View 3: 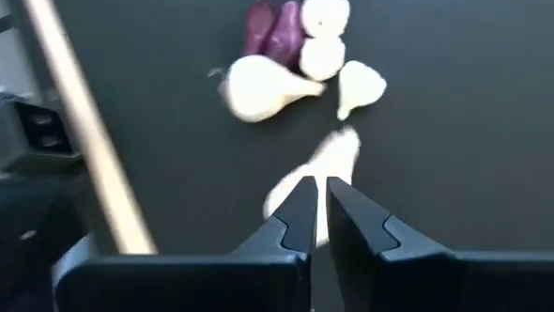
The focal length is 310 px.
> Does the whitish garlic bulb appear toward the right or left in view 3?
right
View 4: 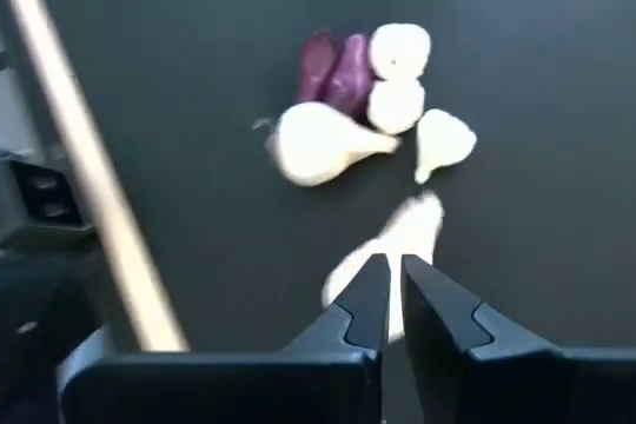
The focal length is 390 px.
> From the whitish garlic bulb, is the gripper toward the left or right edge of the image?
left
